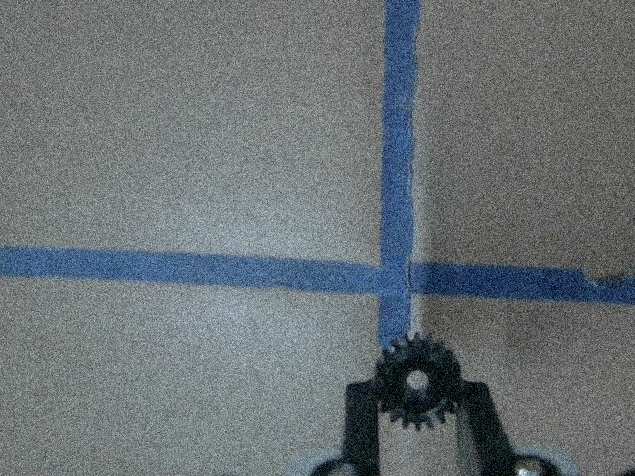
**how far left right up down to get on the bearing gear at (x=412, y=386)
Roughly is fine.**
Left by 0 cm / up by 1 cm.

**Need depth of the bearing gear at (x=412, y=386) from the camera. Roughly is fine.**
16 cm.

